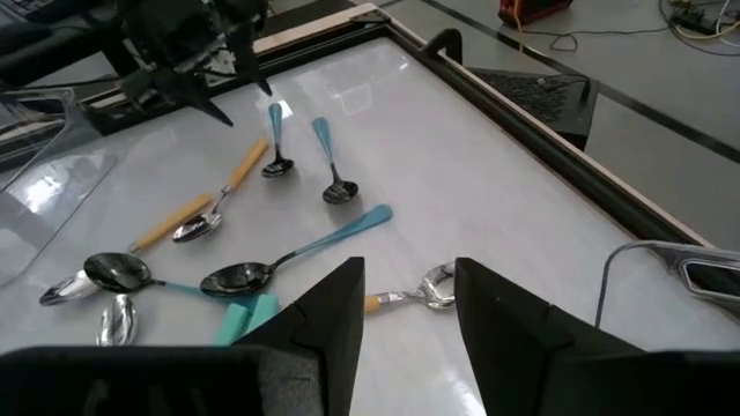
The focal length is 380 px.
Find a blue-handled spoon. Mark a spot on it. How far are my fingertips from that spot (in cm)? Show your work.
Where the fingertips would meet: at (411, 274), depth ≈ 10.9 cm
Blue-handled spoon: at (239, 279), depth ≈ 35.2 cm
Ahead = object depth − fingertip depth = 35.2 − 10.9 = 24.3 cm
Right of the fingertips ≈ -13.8 cm
Down from the fingertips ≈ 4.6 cm
Distance = √(ahead² + right² + down²) = √(24.3² + (-13.8)² + 4.6²) = 28.3 cm
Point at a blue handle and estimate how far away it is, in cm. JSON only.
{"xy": [378, 214], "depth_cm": 40.5}
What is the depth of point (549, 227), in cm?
36.5
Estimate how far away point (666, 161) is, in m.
1.47
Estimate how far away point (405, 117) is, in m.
0.52
